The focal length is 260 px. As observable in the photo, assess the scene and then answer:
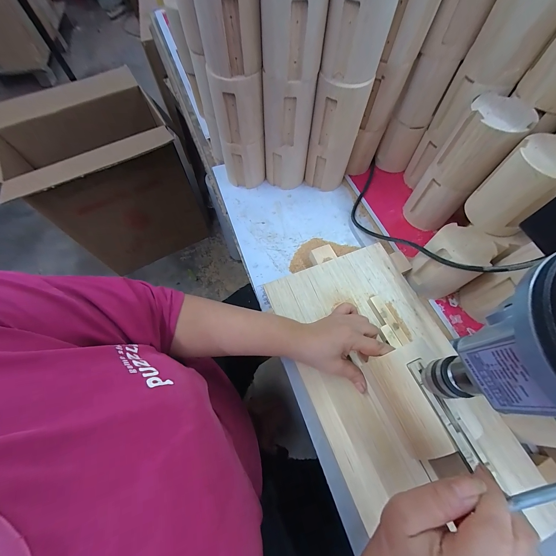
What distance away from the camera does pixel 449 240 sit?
36.3cm

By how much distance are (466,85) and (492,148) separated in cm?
12.0

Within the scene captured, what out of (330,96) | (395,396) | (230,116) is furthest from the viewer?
(230,116)

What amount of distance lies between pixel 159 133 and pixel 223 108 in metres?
0.51

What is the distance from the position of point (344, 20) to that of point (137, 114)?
0.80 metres

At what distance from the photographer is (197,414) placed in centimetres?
23.0

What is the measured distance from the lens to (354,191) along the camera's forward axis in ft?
1.74

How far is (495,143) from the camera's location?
12.94 inches

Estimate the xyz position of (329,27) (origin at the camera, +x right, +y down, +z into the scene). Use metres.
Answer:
(0.064, -0.314, 0.324)

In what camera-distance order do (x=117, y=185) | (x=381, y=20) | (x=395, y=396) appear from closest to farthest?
(x=395, y=396)
(x=381, y=20)
(x=117, y=185)

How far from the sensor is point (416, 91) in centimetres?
43.5

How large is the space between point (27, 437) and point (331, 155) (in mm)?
496

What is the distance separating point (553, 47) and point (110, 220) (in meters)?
1.10

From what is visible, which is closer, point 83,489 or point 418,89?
point 83,489

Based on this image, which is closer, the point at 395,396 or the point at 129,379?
the point at 129,379

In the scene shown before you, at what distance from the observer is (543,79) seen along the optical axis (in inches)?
12.49

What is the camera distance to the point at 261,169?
50.9 centimetres

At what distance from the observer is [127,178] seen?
2.711 ft

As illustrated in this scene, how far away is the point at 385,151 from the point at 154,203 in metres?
0.78

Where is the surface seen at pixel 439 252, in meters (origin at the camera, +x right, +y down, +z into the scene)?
(0.225, -0.035, 0.359)

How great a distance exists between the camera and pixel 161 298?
299 millimetres

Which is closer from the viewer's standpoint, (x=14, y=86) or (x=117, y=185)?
(x=117, y=185)

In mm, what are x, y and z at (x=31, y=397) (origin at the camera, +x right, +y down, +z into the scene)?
(-139, 67, 145)
